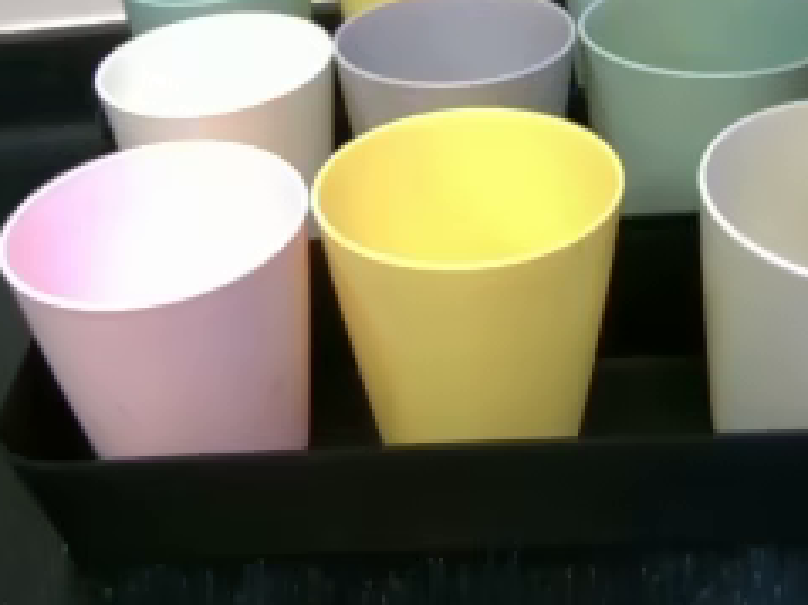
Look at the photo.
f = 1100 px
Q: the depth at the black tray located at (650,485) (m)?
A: Maybe 0.266 m.
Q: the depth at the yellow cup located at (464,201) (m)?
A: Maybe 0.302 m.
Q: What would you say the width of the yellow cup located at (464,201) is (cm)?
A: Something like 6.5 cm.
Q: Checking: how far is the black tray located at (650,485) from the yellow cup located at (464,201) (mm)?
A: The distance is about 90 mm.
